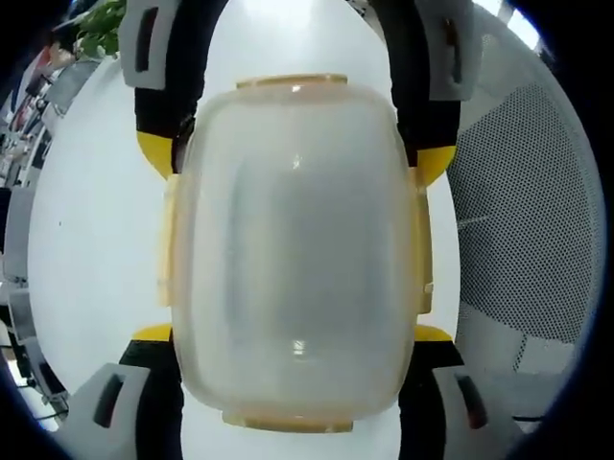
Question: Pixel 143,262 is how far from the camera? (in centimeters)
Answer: 15.4 cm

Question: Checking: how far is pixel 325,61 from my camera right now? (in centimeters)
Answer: 18.4 cm

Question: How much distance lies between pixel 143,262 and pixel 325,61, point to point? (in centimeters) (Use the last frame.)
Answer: 30.5 cm

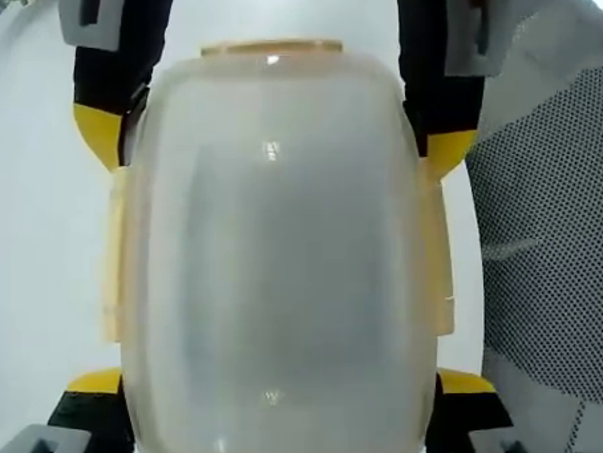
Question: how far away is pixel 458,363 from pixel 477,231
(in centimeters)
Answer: 8.9 cm

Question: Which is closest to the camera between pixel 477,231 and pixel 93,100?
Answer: Pixel 93,100

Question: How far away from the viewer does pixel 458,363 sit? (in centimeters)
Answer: 14.5 cm

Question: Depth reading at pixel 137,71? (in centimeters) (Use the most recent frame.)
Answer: 6.7 cm

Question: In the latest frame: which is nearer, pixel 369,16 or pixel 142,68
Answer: Pixel 142,68

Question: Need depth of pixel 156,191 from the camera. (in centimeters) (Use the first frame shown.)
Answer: 16.5 cm

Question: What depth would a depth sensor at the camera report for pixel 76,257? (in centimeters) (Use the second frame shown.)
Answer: 14.9 cm

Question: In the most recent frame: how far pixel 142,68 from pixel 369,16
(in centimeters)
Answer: 25.0 cm

